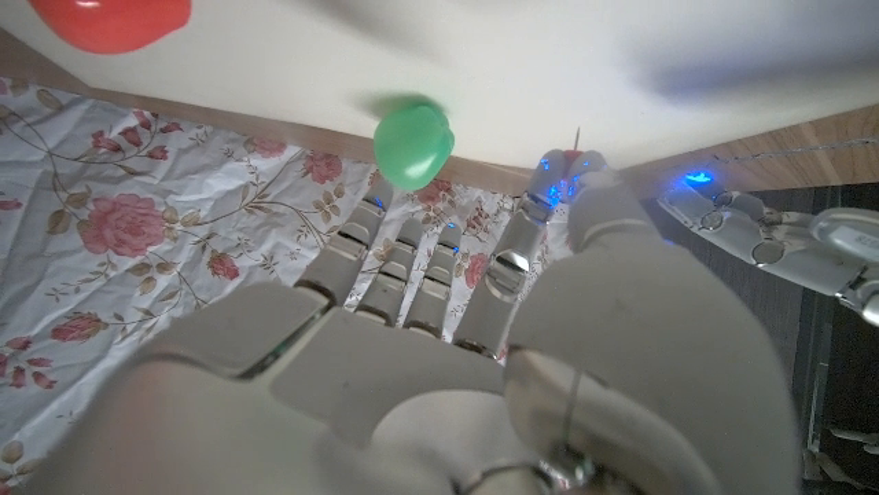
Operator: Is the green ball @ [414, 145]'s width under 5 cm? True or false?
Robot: false
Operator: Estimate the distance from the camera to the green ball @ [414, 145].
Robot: It's roughly 27.3 cm from the lens.
